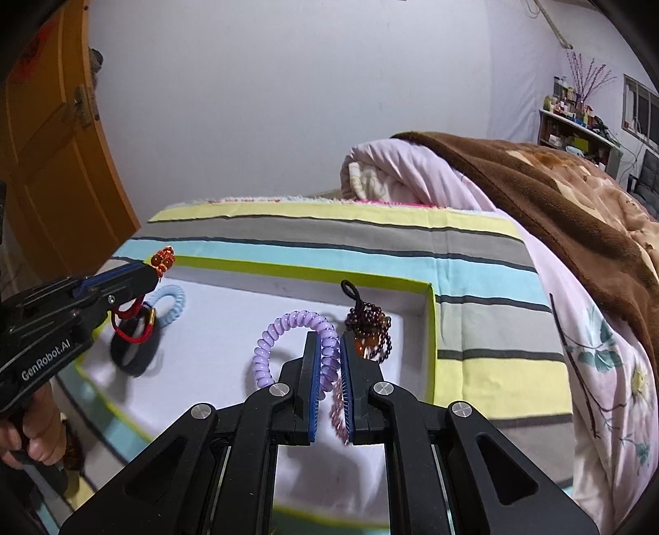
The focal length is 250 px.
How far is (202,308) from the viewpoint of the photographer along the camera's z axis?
0.21 metres

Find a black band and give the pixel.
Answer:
(134, 350)

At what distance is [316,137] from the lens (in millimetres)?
1087

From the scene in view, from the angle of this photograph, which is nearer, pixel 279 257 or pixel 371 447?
pixel 371 447

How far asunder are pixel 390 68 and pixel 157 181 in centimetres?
129.2

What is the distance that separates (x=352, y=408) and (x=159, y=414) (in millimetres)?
156

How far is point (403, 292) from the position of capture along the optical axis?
171 millimetres

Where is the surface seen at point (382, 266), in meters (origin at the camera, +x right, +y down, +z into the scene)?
(0.049, -0.009, 0.225)

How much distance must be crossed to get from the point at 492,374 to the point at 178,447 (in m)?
0.17

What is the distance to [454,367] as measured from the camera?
0.480 ft

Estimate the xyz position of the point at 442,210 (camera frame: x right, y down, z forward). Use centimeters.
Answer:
(14.2, -8.2, 28.3)

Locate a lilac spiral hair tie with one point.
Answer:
(284, 333)

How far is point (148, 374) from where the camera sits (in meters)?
0.16

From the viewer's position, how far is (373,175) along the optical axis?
526mm

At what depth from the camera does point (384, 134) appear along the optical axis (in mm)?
1143

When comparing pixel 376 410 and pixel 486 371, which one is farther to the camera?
pixel 486 371

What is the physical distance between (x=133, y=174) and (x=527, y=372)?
152.2cm

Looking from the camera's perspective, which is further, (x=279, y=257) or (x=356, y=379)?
(x=279, y=257)

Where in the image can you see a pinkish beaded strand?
(338,408)

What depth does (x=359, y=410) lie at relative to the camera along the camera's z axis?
0.07m
